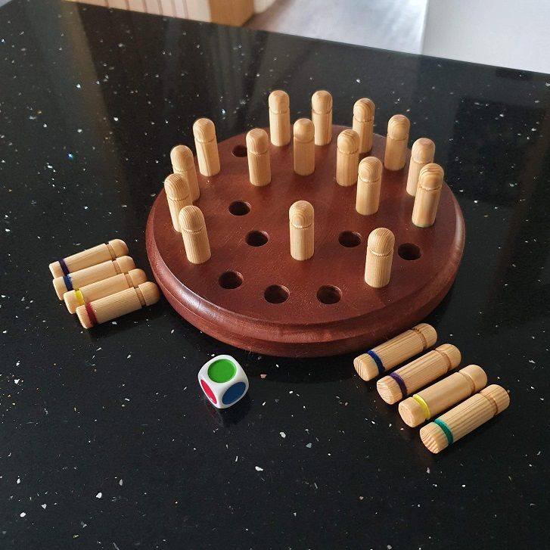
By my estimate, the round wooden game board at pixel (314,285) is 0.527 meters from the camera.
The image puts the wooden peg at pixel (464,418) at a depth of 0.486 meters.
The distance from the camera to the spot at (303,165) is 0.593 meters.
The range from the camera to the colored dot die at pixel (223,381) is 0.501 meters.
Looking at the spot at (327,462) and the spot at (349,79), the camera sits closer to the spot at (327,462).
